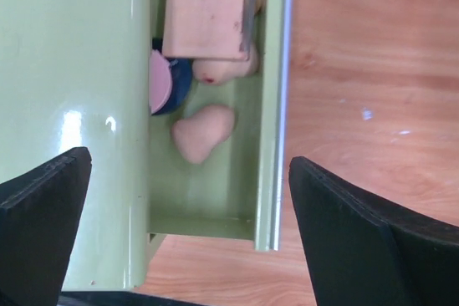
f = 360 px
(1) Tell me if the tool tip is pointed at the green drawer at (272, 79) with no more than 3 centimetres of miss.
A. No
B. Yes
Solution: A. No
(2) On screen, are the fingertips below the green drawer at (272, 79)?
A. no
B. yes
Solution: B. yes
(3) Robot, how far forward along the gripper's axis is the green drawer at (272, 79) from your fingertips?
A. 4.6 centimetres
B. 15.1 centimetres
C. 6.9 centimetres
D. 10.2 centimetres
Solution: D. 10.2 centimetres
